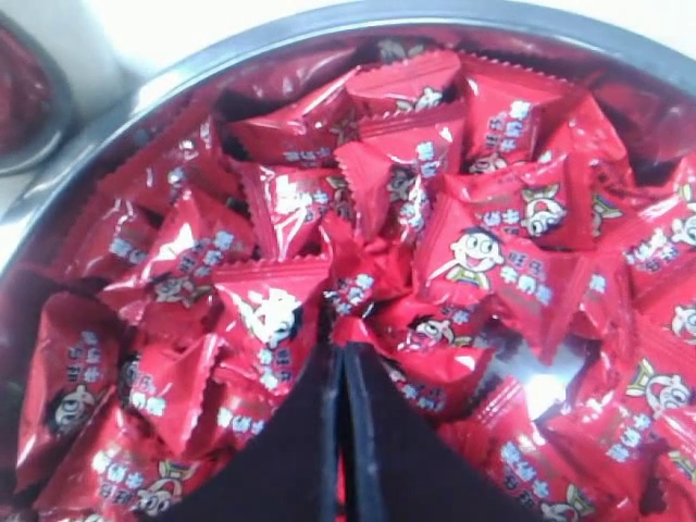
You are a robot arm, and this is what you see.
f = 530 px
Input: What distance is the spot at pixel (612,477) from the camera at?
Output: 5.3 inches
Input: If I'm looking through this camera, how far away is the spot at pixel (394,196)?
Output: 5.3 inches
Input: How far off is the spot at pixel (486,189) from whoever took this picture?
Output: 5.6 inches
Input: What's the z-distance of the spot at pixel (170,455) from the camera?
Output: 5.5 inches
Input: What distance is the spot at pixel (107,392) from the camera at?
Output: 5.6 inches
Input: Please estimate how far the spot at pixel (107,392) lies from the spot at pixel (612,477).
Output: 5.1 inches
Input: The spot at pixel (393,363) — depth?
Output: 5.4 inches
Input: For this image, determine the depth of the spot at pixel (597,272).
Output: 5.5 inches
